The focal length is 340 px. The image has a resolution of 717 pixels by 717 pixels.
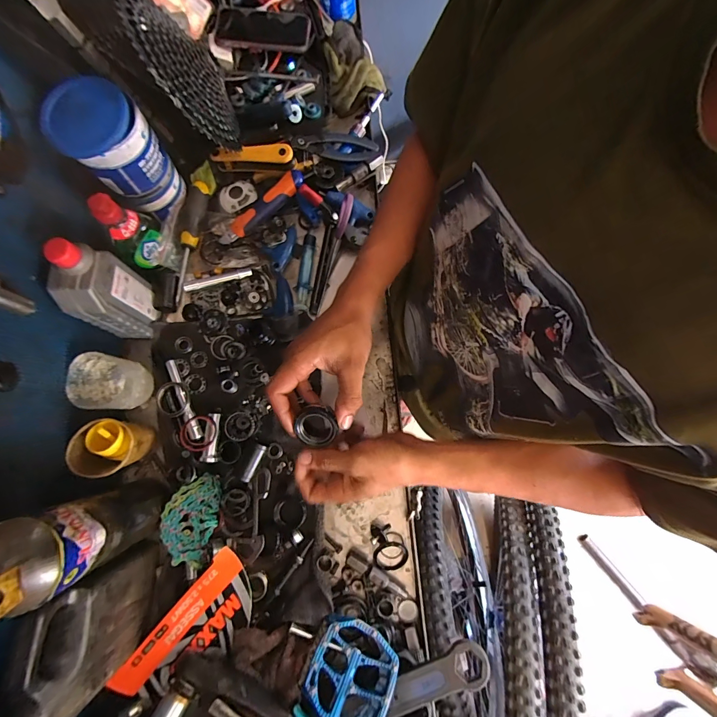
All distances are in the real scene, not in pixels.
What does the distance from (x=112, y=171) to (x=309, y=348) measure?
0.371 meters

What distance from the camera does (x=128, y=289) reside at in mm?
469

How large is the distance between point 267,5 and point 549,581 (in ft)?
3.858

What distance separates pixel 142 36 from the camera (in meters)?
0.402

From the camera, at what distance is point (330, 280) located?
0.573 metres

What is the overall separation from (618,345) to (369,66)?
2.102 ft

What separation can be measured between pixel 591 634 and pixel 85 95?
2157 mm

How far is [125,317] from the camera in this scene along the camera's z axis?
1.525 ft

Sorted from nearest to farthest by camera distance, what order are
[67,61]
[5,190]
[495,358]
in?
[495,358], [5,190], [67,61]

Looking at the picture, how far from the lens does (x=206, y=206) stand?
0.572 meters

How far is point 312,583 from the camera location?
475 millimetres

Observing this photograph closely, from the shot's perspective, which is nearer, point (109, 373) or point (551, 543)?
point (109, 373)

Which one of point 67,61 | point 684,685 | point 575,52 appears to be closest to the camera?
point 575,52

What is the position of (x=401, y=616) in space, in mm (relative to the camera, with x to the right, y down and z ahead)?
(59, 356, 474)

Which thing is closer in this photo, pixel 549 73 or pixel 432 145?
pixel 549 73

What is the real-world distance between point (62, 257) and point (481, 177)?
0.440m

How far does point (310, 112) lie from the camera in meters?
0.558

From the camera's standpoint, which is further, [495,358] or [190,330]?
[190,330]

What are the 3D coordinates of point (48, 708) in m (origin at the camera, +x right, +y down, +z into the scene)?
(-0.279, 0.315, 0.309)

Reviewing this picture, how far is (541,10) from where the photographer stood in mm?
173

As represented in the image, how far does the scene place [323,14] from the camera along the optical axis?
0.614 m

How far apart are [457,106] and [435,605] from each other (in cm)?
79.3

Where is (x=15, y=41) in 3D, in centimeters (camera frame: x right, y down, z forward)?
(-36.5, -33.8, 36.6)
